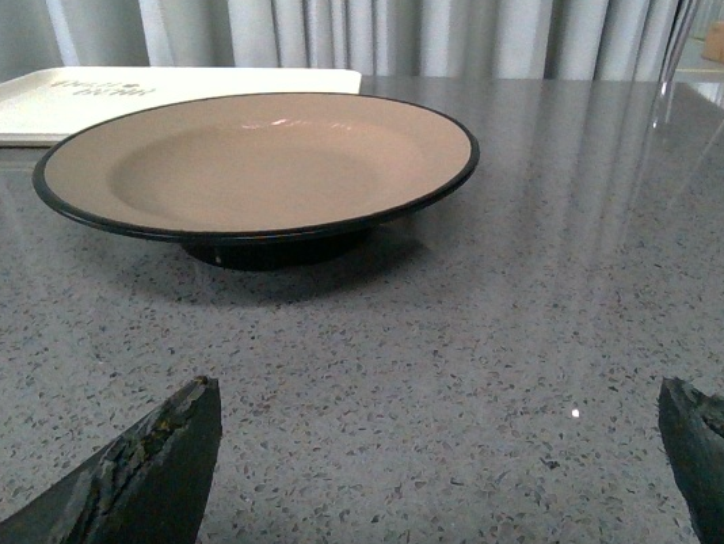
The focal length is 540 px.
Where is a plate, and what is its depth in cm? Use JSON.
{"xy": [256, 164], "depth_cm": 34.4}
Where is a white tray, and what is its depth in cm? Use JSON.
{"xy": [30, 95], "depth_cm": 57.7}
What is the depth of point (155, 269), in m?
0.27
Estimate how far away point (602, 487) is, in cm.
15.8
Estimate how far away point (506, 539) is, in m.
0.14
